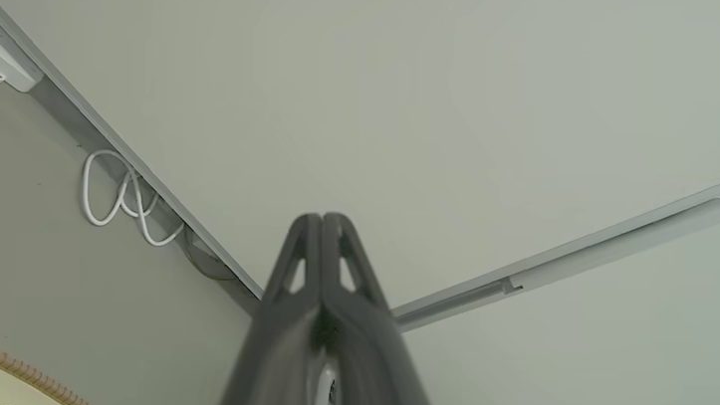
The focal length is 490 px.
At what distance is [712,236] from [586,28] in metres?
0.455

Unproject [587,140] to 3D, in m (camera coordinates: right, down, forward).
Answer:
(0.343, -0.094, 0.749)

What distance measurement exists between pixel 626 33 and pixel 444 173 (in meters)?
0.310

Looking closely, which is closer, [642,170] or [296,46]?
[296,46]

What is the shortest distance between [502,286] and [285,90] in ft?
1.781

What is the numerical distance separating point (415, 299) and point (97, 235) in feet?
1.859

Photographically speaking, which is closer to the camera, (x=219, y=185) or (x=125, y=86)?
(x=125, y=86)

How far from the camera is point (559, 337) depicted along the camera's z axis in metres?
0.993

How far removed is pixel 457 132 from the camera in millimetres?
741

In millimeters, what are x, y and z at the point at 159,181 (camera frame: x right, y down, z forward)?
(-327, -35, 790)

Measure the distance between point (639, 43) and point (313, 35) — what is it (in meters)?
0.439

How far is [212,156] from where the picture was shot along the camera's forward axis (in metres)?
0.764

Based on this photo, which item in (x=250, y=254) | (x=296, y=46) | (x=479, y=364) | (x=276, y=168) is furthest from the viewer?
(x=479, y=364)

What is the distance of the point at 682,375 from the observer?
1047 millimetres

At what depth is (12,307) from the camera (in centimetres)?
56.4

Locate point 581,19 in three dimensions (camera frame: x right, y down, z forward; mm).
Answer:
(291, -242, 647)

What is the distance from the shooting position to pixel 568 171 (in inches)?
30.71

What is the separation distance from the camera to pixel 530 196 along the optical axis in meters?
0.807

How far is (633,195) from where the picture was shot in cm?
80.3

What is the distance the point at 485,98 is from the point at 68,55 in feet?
1.973

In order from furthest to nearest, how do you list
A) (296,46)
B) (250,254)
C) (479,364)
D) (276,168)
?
(479,364)
(250,254)
(276,168)
(296,46)

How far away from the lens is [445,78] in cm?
69.3

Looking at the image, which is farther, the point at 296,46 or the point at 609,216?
the point at 609,216
